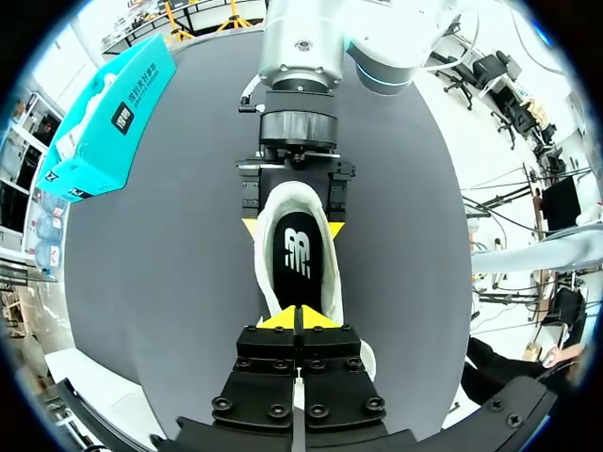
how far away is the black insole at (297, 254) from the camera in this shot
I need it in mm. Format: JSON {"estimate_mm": 232}
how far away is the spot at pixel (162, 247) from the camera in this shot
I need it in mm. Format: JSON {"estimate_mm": 264}
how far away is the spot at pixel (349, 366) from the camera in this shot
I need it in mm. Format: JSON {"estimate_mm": 64}
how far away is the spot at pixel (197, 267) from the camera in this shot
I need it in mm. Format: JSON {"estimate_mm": 263}
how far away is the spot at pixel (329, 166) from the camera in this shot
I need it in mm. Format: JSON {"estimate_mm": 207}
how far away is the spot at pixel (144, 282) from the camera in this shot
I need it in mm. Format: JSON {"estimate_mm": 250}
